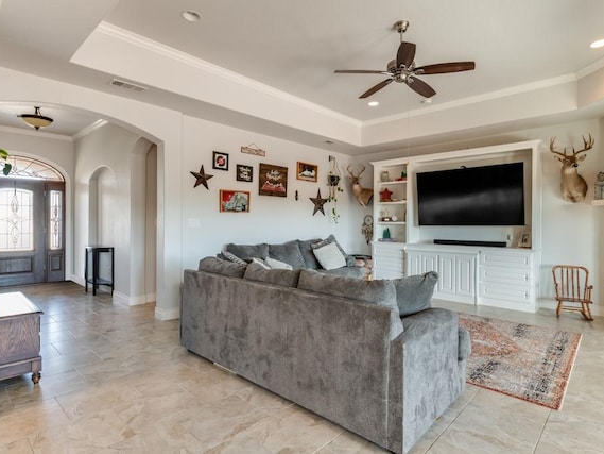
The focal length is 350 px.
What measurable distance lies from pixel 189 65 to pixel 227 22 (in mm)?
953

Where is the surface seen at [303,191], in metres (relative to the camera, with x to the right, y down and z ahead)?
(0.03, -0.63, 6.36)

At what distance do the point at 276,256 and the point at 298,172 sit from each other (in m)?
1.74

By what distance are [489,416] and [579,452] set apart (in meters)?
0.48

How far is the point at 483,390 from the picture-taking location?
8.50 feet

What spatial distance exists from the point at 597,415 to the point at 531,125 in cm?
403

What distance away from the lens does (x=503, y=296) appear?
5013 millimetres

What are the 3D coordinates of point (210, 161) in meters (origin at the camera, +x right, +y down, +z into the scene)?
(-1.27, -0.92, 4.99)

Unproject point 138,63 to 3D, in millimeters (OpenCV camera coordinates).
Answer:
(-1623, -1628, 3580)

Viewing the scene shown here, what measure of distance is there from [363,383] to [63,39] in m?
3.34

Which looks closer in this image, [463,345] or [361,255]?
[463,345]

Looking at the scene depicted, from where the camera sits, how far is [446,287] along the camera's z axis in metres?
5.55

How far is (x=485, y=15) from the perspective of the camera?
10.0 feet

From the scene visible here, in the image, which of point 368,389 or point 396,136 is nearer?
point 368,389

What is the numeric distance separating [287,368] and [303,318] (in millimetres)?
398

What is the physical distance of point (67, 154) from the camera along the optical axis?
754cm

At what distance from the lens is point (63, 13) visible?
97.5 inches

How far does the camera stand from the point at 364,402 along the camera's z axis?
6.45ft

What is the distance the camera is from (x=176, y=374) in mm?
2948

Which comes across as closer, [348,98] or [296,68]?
[296,68]

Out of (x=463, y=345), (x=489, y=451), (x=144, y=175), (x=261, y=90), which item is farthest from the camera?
(x=144, y=175)

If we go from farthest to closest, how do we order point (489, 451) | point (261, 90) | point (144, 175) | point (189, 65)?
point (144, 175) > point (261, 90) > point (189, 65) > point (489, 451)

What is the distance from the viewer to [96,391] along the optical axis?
8.76ft
